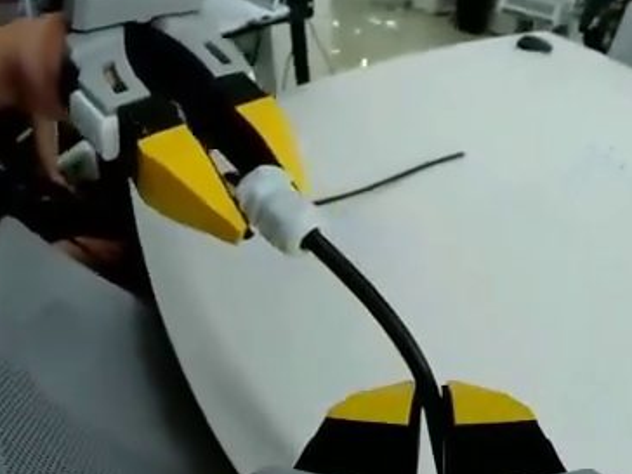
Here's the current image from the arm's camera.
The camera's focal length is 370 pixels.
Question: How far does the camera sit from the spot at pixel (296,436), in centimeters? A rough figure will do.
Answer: 24 centimeters

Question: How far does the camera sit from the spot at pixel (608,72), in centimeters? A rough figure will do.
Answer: 65 centimeters

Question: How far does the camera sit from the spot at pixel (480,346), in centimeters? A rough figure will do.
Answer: 27 centimeters

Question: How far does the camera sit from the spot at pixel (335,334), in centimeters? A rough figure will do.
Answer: 30 centimeters

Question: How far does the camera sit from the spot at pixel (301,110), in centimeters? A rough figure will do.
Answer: 57 centimeters

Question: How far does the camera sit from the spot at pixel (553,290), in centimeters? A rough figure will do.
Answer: 29 centimeters

